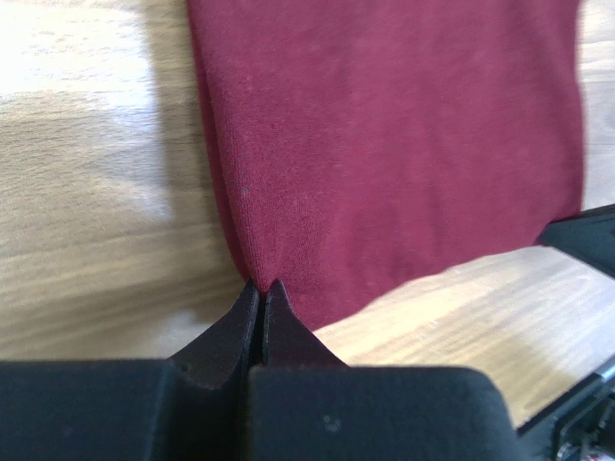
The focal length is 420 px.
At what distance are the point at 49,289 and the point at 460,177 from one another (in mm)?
199

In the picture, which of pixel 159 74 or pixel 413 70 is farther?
pixel 413 70

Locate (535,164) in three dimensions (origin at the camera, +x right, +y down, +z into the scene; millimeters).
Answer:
(136, -40, 258)

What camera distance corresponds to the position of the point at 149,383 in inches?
1.26

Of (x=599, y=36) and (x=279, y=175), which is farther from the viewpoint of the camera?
(x=599, y=36)

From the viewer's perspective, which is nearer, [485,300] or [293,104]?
[293,104]

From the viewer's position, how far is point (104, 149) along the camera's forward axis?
130mm

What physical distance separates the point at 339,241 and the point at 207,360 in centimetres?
11.5

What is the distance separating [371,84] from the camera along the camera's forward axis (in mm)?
184

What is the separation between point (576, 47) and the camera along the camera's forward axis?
27.1 cm

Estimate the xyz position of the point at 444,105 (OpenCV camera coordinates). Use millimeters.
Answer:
(69, -63, 215)

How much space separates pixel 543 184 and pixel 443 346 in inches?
4.62

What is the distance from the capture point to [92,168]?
12.9 cm

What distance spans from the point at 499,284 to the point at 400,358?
4.00 inches

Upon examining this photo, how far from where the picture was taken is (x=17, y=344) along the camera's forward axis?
0.12m

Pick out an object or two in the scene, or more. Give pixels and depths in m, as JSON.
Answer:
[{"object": "cloth", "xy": [380, 135], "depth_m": 0.193}]

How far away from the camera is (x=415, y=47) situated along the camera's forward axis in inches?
7.73

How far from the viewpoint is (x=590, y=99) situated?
0.32 m
